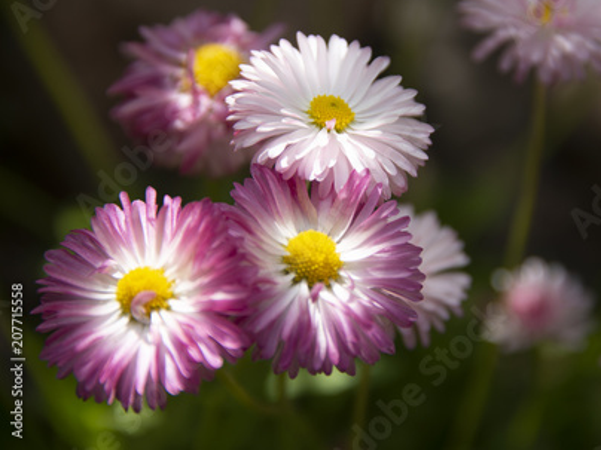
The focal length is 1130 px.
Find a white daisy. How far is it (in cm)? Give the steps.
Pixel: (329, 115)
Edge pixels: (232, 82), (426, 147)
Size in the image = sqrt((426 - 232)^2 + (147 - 82)^2) = 205 px
Actual size ≈ 3.9 cm
Depth = focal length * actual size / size in the image = 1130 * 3.9 / 205 = 21.5 cm
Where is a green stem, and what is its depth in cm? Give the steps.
Pixel: (528, 181)
Edge pixels: (513, 266), (543, 85)
Size in the image = sqrt((543 - 513)^2 + (266 - 85)^2) = 183 px
Actual size ≈ 4.4 cm
Depth = focal length * actual size / size in the image = 1130 * 4.4 / 183 = 27.2 cm
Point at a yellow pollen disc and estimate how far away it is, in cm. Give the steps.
Pixel: (313, 257)
Edge pixels: (289, 241), (336, 275)
Size in the image = sqrt((336 - 289)^2 + (275 - 241)^2) = 58 px
Actual size ≈ 1.1 cm
Depth = focal length * actual size / size in the image = 1130 * 1.1 / 58 = 21.4 cm
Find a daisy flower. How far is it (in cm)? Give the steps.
Pixel: (145, 302)
Edge pixels: (61, 376), (222, 213)
Size in the image = sqrt((222 - 61)^2 + (376 - 213)^2) = 229 px
Actual size ≈ 4.1 cm
Depth = focal length * actual size / size in the image = 1130 * 4.1 / 229 = 20.2 cm
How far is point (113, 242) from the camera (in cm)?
20.5
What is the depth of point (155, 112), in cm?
24.5
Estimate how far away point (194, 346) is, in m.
0.194
